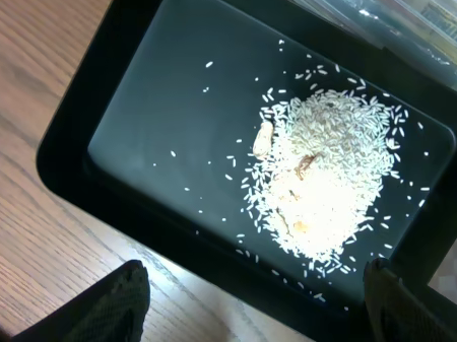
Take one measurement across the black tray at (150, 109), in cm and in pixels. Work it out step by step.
Real span ≈ 27.2 cm
Edge pixels: (89, 48), (446, 250)
Span in pixels = √((446 − 89)² + (250 − 48)²) = 410 px
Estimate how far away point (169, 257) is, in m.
0.22
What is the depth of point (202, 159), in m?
0.25
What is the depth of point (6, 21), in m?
0.26
